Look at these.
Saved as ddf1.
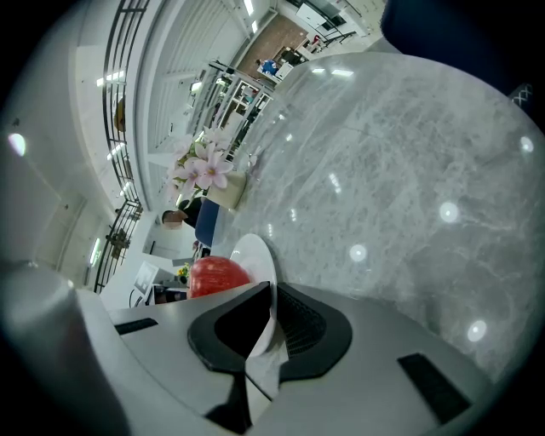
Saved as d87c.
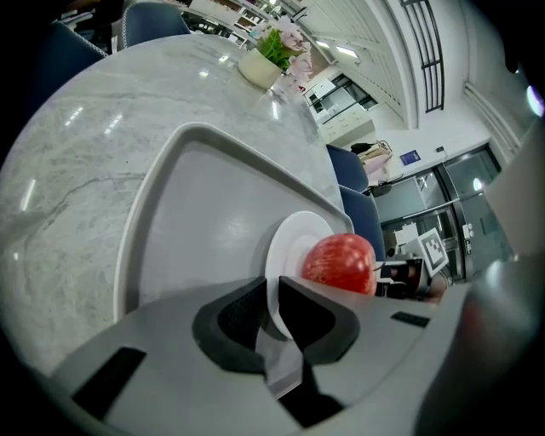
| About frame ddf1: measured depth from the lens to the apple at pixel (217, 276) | 11.9 centimeters |
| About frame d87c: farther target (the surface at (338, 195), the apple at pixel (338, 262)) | the surface at (338, 195) |
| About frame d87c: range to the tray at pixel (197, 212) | 10.1 centimeters |
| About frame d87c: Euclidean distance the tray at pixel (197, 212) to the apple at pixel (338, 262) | 14.0 centimeters |
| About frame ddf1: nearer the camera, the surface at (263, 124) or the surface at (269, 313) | the surface at (269, 313) |
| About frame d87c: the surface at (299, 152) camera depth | 29.6 centimeters |
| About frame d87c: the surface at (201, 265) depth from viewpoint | 9.3 centimeters |
